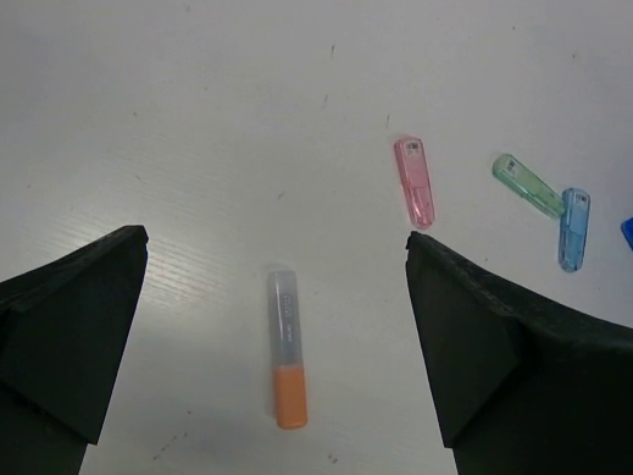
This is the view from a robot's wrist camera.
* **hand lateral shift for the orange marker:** Right by 0.2 cm
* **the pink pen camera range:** 44.3 cm
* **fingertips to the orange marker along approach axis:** 5.3 cm
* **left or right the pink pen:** Right
